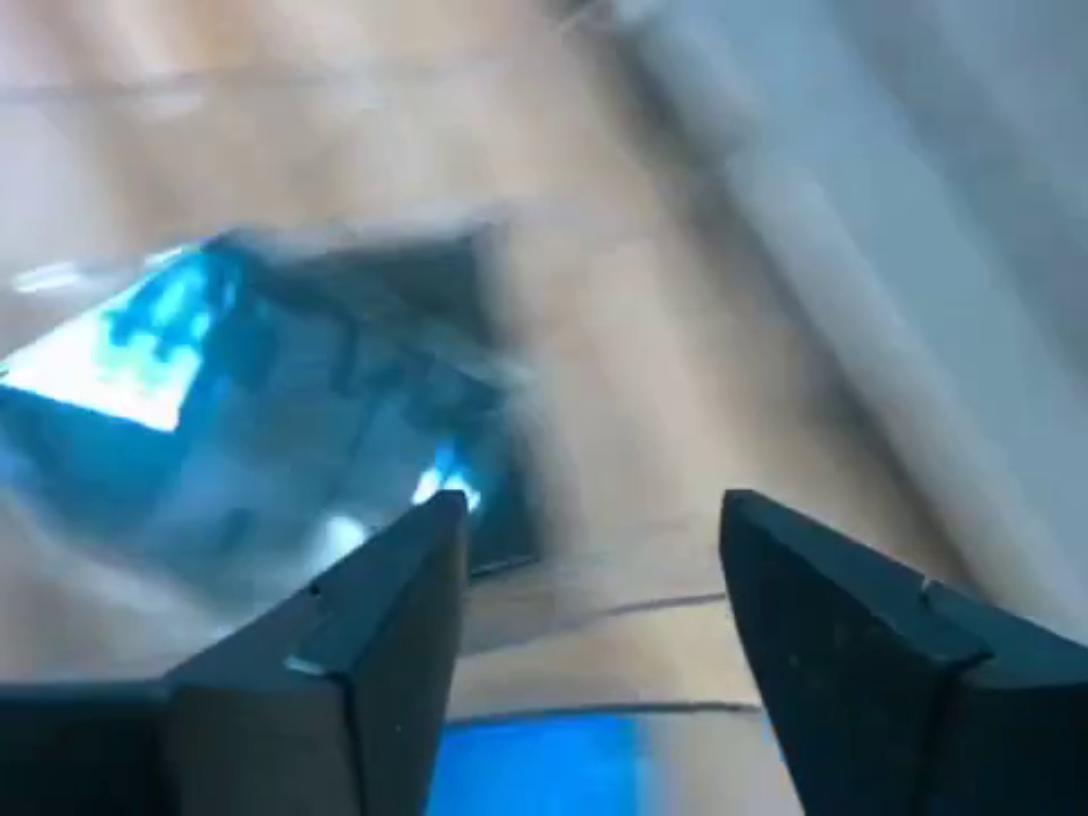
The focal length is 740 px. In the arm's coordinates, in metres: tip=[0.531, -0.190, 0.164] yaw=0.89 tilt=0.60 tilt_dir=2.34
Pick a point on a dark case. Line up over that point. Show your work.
Dark case: at (273, 431)
Spot straight below the gripper: (527, 568)
Offset right in the image ≈ -0.095 m
Offset up in the image ≈ 0.048 m
Image right, in the arm's axes = (cos(yaw), sin(yaw)) = (cos(0.89), sin(0.89)) = (0.629, 0.777)
Image up, in the arm's axes = (-sin(yaw), cos(yaw)) = (-0.777, 0.629)
Move = offset right * image right + offset up * image up = -0.095 * (0.629, 0.777) + 0.048 * (-0.777, 0.629) = (-0.097, -0.044) m
Goal = tip + move = (0.531, -0.190) + (-0.097, -0.044) = (0.434, -0.234) m
Distance to move = sqrt((-0.097)^2 + (-0.044)^2) = 0.107 m
Lined up before the move (within 0.02 m)? 0.107 >= 0.02, so no
